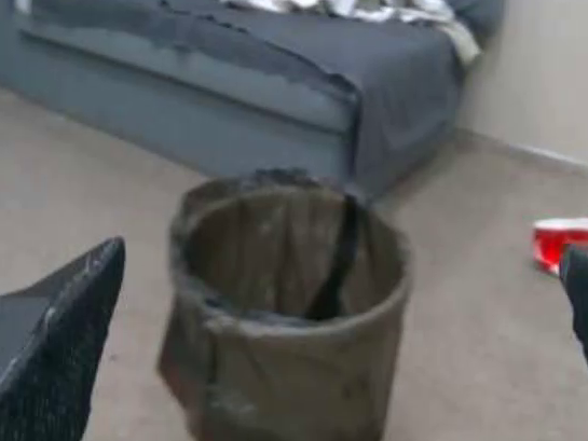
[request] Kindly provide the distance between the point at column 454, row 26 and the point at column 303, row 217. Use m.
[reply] approx. 0.945 meters
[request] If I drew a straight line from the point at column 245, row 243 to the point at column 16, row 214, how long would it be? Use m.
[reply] approx. 0.721 meters
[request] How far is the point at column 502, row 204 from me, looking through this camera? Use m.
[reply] approx. 1.298 meters
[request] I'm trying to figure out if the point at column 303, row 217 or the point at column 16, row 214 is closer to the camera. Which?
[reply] the point at column 303, row 217
